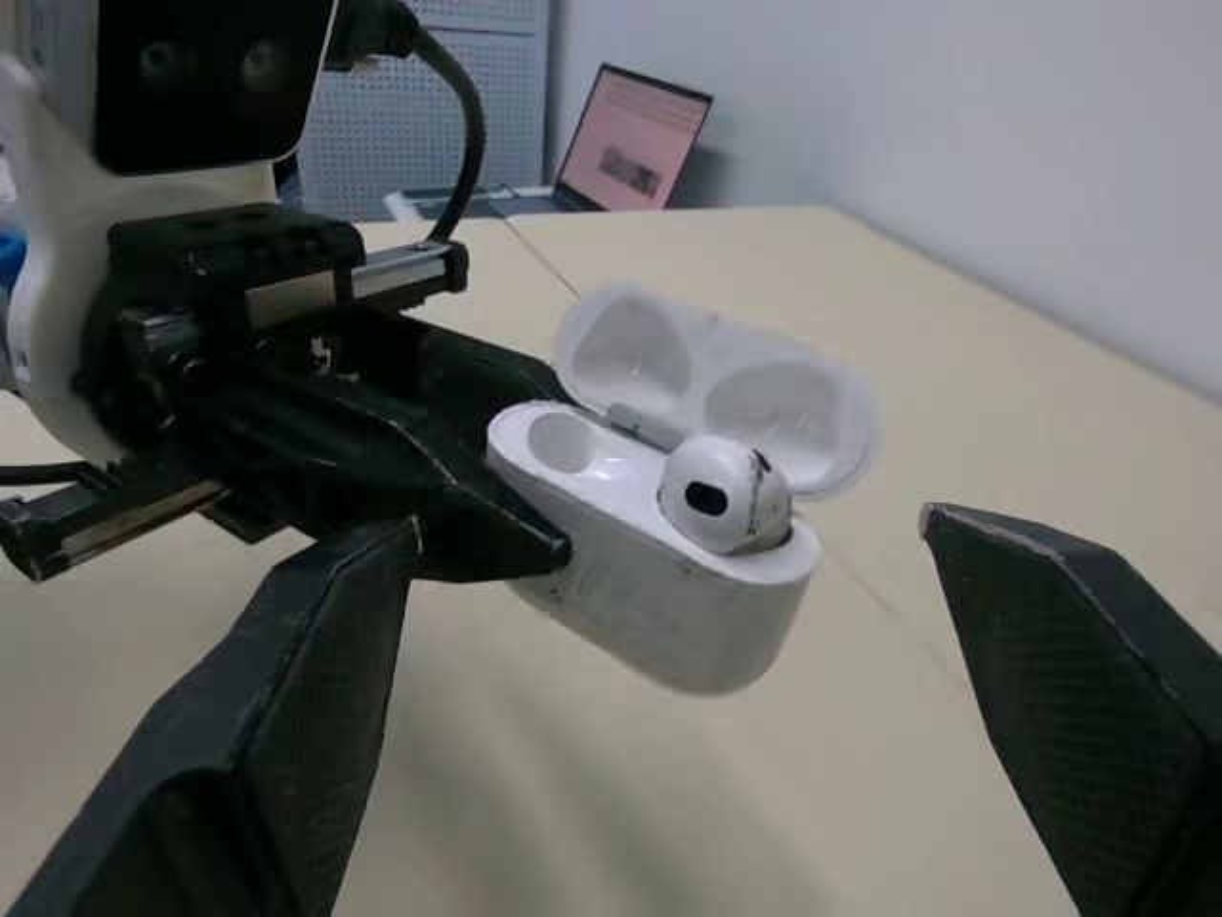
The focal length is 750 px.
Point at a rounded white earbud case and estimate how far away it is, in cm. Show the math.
Pixel: (659, 373)
Edge pixels: (587, 637), (736, 323)
Apparent span = √((736 - 587)² + (637 - 323)²) = 348 px
Actual span ≈ 5.0 cm
Depth = focal length × actual span / apparent span = 750 × 5.0 / 348 = 10.8 cm
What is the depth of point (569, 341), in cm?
11.8
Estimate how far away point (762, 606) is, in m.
0.093
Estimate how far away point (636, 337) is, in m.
0.118
